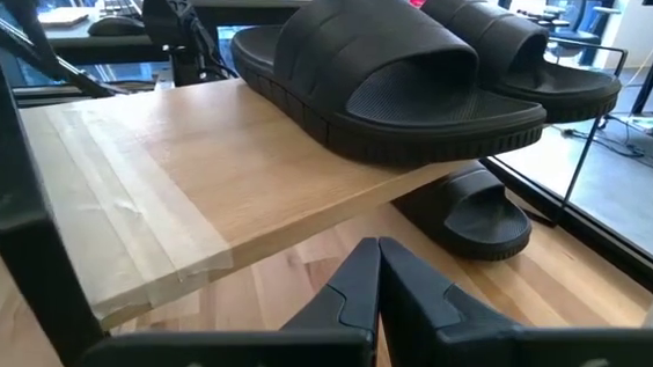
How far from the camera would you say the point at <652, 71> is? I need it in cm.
370.9
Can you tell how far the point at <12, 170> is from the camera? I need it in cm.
10.5
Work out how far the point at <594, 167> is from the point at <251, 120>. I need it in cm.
333.9
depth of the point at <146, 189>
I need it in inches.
6.4
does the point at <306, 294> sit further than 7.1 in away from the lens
yes
